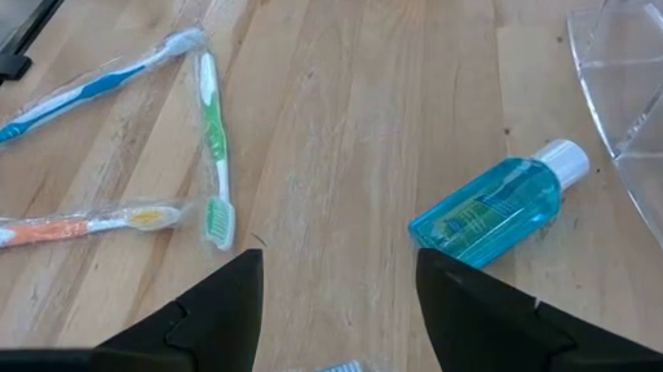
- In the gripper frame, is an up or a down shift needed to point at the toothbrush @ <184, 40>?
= up
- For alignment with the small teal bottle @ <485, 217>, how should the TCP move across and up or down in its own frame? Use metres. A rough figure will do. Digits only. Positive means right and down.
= 0.07, 0.02
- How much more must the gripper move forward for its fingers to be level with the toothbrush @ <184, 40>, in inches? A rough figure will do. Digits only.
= 11
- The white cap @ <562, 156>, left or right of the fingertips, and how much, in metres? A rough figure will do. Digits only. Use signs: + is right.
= 0.12
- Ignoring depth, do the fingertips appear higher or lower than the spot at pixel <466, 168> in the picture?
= Lower
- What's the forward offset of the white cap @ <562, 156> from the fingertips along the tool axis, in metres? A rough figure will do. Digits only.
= 0.10
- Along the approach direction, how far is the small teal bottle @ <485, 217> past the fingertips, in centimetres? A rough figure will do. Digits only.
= 8
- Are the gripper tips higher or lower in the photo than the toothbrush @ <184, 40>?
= Lower
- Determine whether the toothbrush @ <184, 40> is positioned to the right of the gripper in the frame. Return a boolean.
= False
